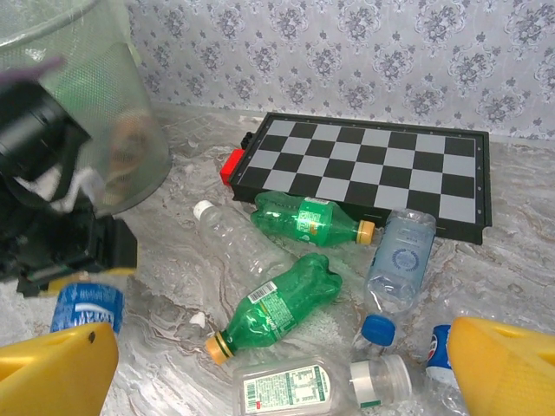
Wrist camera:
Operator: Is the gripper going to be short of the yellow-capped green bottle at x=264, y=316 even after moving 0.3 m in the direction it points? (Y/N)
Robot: N
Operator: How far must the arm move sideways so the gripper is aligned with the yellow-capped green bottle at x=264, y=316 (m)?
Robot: left: 0.014
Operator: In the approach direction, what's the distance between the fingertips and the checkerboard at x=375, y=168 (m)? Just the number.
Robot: 0.393
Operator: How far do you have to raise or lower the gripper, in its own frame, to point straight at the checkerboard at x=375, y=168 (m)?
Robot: down: 0.083
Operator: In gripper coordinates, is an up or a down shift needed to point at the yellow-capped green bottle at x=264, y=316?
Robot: down
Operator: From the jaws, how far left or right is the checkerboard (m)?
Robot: right: 0.139
